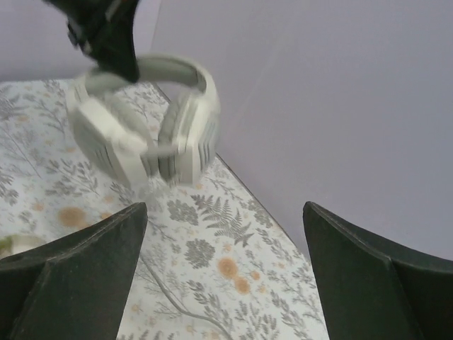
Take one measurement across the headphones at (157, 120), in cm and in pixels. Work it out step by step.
Real span ≈ 15.6 cm
Edges: (69, 123), (218, 118)
Span in pixels = √((218 - 69)² + (123 - 118)²) = 149 px
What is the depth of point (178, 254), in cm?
49.9
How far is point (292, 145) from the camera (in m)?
0.600
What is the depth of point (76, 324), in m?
0.080
